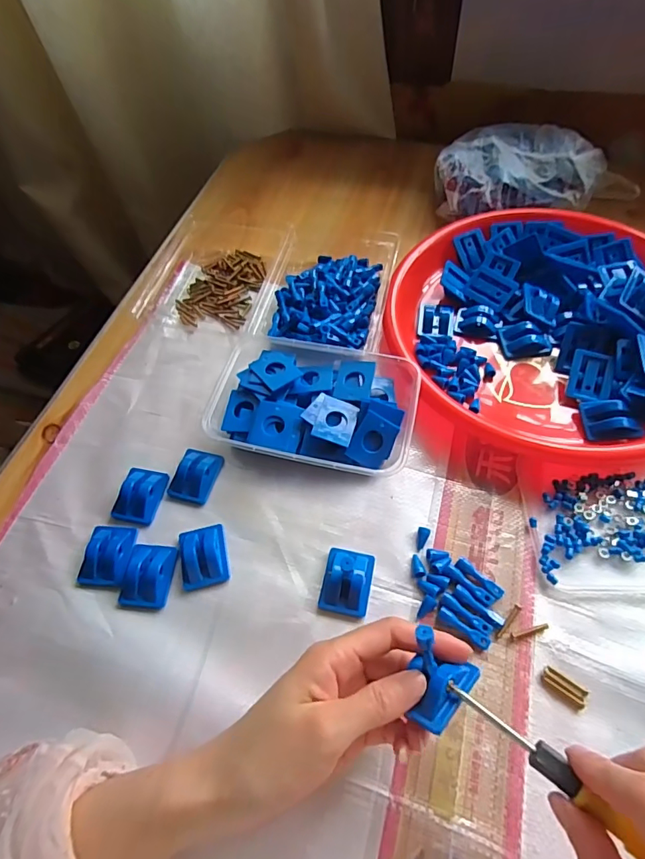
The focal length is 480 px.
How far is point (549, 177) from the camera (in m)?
0.516
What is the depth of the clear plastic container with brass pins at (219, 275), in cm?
51.5
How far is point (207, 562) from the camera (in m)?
0.350
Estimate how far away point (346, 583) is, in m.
0.328
